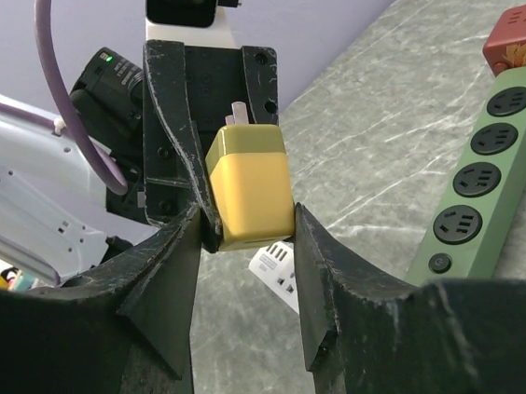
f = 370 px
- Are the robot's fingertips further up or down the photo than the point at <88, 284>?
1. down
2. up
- 2.
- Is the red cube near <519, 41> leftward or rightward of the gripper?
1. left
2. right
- 2.
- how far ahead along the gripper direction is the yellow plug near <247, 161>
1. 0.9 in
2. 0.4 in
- 2.
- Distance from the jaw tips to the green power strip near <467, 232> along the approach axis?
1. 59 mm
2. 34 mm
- 1.
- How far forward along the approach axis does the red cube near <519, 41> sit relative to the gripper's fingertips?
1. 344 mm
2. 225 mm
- 2.
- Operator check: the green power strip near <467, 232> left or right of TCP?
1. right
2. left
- 1.
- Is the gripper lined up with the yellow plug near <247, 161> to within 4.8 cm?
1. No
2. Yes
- 2.
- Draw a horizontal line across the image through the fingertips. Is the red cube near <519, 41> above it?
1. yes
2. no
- 1.
